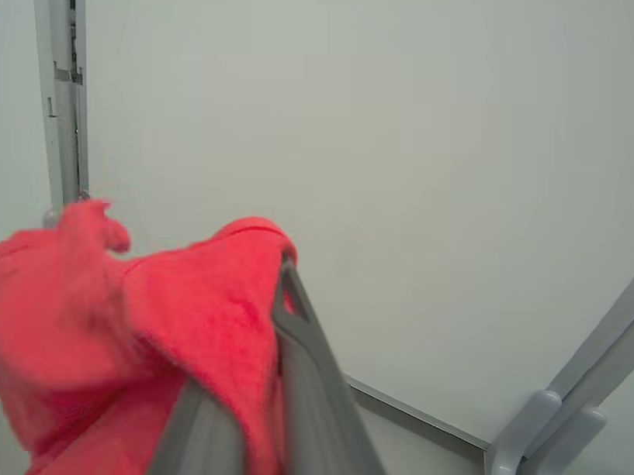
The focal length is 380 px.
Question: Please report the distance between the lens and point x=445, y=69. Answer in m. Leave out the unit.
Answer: 0.529

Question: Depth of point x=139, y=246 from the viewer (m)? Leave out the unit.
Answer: 0.798

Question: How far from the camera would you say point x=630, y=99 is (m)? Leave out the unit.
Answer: 0.495

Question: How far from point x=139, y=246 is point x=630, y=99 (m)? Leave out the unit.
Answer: 0.835

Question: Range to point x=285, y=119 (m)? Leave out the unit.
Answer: 0.612

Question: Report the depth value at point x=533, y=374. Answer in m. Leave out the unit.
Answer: 0.662

